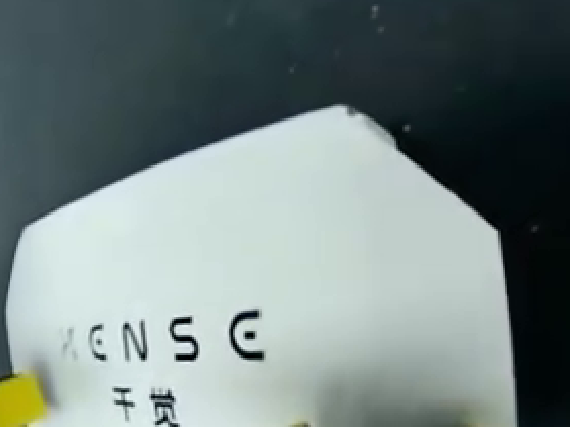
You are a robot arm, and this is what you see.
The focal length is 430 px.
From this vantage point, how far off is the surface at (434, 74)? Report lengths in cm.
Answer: 14.4 cm
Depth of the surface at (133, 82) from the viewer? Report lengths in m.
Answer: 0.221 m
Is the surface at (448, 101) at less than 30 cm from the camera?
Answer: yes
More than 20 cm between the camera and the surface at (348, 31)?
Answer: no
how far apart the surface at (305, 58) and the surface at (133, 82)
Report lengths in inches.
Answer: 4.2 in
